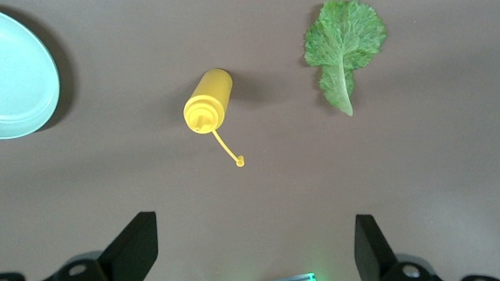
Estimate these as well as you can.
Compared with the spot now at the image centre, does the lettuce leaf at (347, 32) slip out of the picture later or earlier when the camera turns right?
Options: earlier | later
later
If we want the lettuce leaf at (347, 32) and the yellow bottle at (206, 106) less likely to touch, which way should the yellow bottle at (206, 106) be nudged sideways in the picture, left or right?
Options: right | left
left
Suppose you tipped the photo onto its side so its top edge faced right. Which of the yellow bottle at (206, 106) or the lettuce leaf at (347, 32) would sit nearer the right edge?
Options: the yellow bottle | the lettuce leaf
the lettuce leaf
